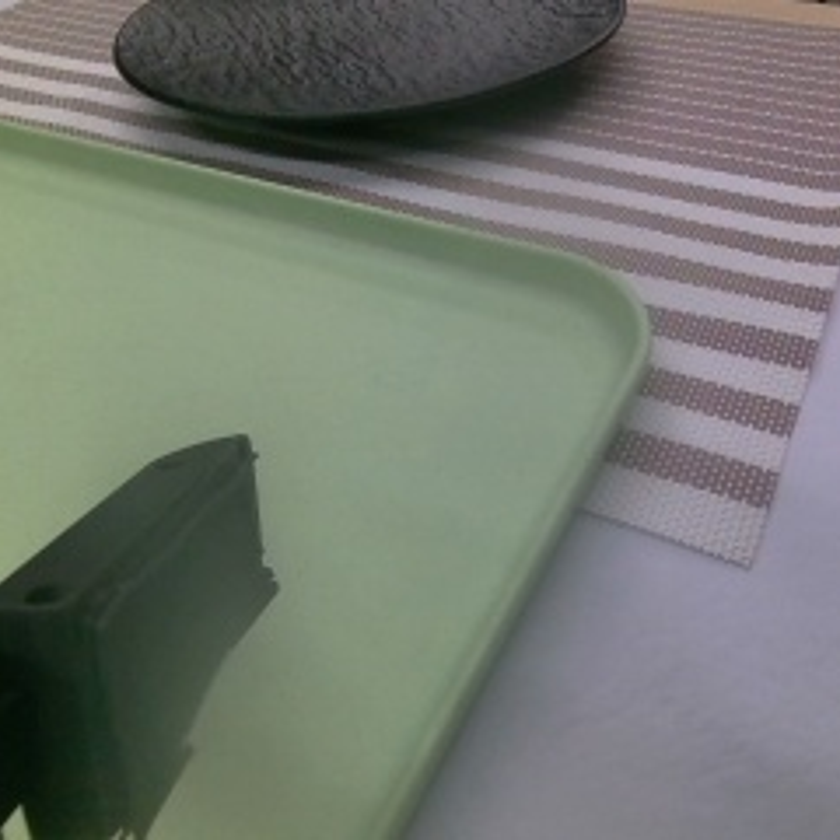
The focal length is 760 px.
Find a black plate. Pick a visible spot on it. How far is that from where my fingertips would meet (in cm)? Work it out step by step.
Where the fingertips would meet: pixel (573, 463), depth: about 11.2 cm
Black plate: pixel (239, 61), depth: about 31.0 cm
Forward = object depth - fingertip depth = 31.0 - 11.2 = 19.8 cm
Right of the fingertips: about -12.1 cm
Down from the fingertips: about -15.3 cm
Distance = sqrt(forward^2 + right^2 + down^2) = sqrt(19.8^2 + (-12.1)^2 + (-15.3)^2) = 27.8 cm
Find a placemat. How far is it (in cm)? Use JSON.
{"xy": [677, 162], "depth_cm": 25.6}
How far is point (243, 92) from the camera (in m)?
0.288
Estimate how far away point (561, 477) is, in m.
0.163
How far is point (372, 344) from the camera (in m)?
0.194
